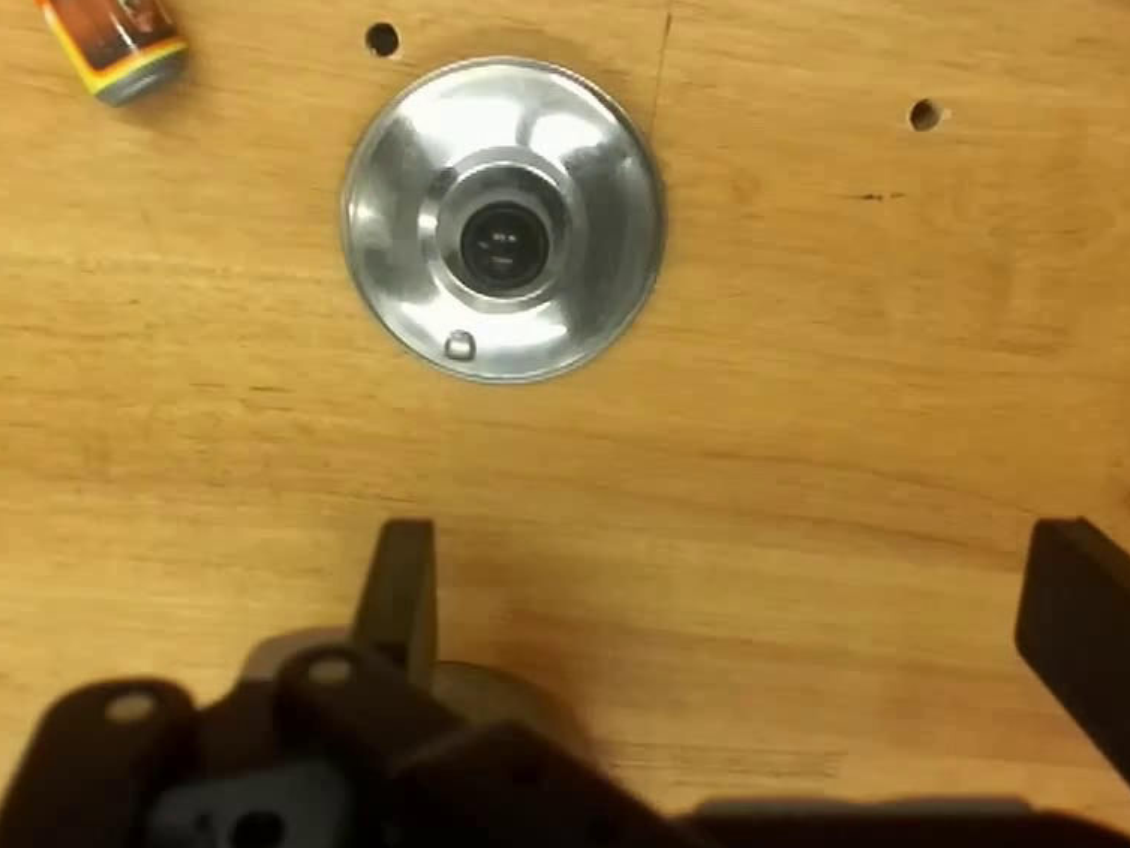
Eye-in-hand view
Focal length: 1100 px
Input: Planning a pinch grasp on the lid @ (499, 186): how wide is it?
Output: ~9.4 centimetres
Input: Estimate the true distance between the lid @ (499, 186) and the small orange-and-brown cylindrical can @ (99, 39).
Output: ~11.1 centimetres
